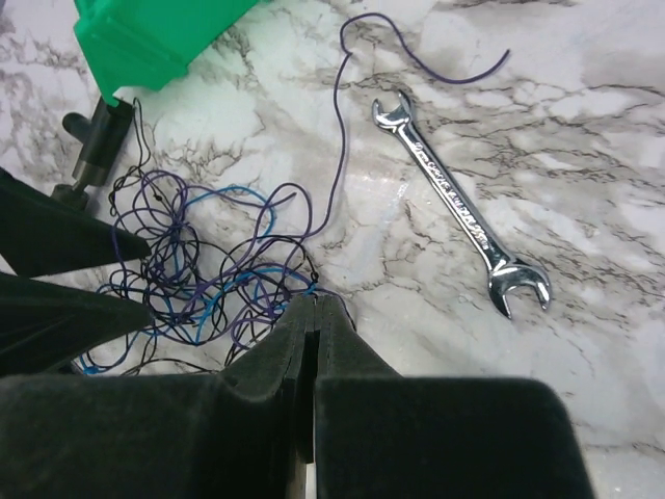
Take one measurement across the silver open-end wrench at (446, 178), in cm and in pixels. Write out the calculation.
Physical span ≈ 12.1 cm
Edge pixels: (399, 107), (518, 286)
Span in the image = √((518 − 399)² + (286 − 107)²) = 215 px
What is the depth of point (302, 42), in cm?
27.6
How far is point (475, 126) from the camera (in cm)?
22.4
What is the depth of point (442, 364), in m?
0.222
